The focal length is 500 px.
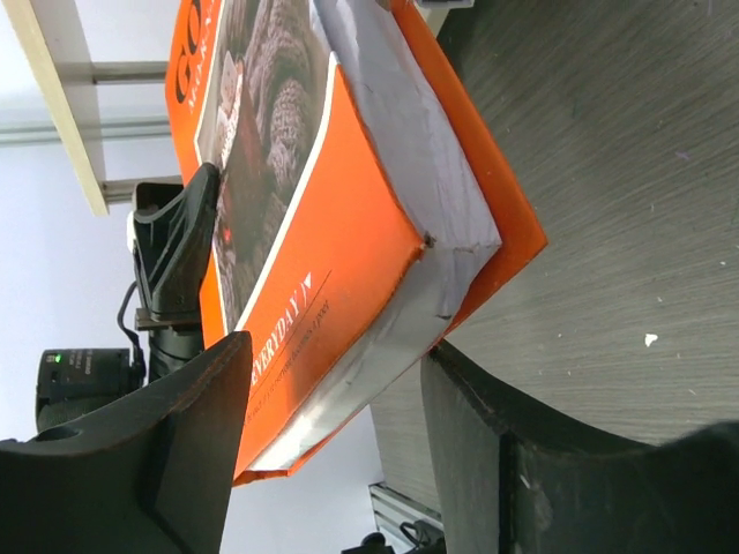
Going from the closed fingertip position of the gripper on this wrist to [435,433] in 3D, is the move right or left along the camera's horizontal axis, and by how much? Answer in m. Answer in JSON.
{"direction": "right", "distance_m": 0.027}

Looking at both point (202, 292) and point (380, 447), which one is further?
point (380, 447)

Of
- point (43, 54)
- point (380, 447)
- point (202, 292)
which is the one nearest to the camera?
point (202, 292)

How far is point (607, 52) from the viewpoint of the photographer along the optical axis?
0.319 metres

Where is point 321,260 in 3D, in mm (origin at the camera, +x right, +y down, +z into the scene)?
(-12, -4, 128)

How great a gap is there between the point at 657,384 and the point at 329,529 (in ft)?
2.340

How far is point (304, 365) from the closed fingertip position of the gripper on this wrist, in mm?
13

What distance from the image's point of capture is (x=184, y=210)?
25.0 centimetres

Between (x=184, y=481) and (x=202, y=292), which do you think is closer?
(x=184, y=481)

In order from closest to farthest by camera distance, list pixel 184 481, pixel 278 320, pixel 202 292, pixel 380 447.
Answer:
pixel 184 481
pixel 278 320
pixel 202 292
pixel 380 447

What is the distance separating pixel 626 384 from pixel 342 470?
2.150 feet

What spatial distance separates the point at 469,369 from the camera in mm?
113

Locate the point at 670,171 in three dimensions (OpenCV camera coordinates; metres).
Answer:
(0.171, -0.060, 0.292)

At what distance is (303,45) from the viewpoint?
13.2cm

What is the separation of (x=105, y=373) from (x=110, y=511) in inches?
11.17

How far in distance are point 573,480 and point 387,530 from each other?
86.7 cm

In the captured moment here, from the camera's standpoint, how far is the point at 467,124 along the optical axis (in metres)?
0.116

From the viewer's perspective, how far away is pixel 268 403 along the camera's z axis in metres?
0.165

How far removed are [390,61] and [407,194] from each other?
0.038 meters

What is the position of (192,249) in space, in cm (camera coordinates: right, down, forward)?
(-8.6, -1.3, 23.9)

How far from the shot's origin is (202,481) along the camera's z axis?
0.096m

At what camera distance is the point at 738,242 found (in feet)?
0.865

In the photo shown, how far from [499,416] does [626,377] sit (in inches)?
11.75

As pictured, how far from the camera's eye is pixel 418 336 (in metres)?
0.115

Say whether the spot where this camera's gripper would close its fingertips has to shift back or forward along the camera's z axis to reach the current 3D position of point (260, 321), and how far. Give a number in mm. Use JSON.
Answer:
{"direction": "forward", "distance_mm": 24}

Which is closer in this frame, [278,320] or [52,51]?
[278,320]

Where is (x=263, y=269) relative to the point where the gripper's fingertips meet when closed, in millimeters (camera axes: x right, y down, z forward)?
(-26, -22, 21)
